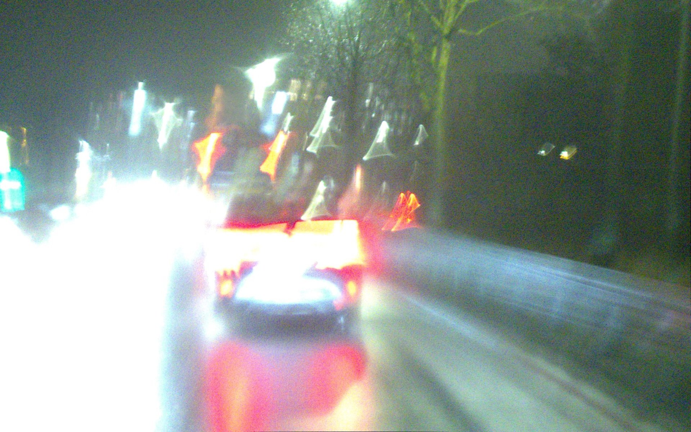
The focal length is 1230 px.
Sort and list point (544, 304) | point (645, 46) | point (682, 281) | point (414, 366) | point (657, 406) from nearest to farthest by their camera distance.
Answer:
point (657, 406)
point (414, 366)
point (645, 46)
point (544, 304)
point (682, 281)

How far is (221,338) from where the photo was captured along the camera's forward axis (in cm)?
1283

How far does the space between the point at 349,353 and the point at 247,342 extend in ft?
3.58

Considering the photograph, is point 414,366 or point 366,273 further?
point 366,273

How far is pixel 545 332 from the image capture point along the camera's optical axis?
12995mm

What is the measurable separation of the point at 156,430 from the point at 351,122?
30.6 metres

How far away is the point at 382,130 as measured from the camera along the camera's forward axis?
3850cm

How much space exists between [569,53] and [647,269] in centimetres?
3426

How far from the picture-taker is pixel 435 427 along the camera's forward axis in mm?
8149

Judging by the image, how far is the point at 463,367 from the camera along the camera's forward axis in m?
10.8

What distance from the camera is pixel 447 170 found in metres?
26.3

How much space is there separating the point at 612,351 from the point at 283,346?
11.6 feet

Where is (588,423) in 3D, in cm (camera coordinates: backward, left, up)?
(-822, -164, -141)

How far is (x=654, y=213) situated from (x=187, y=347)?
828 inches

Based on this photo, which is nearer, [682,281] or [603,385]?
[603,385]

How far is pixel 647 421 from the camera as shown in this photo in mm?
7981

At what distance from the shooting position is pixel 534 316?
1463 centimetres

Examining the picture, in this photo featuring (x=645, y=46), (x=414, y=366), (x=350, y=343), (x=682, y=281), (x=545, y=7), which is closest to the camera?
(x=414, y=366)

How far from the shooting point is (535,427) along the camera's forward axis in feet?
26.6

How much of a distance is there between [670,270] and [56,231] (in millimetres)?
12458

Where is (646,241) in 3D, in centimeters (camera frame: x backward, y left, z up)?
(-2795, -687, -68)

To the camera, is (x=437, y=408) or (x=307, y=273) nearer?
(x=437, y=408)

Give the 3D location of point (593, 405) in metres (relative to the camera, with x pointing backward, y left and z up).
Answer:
(-8.83, -1.79, -1.37)
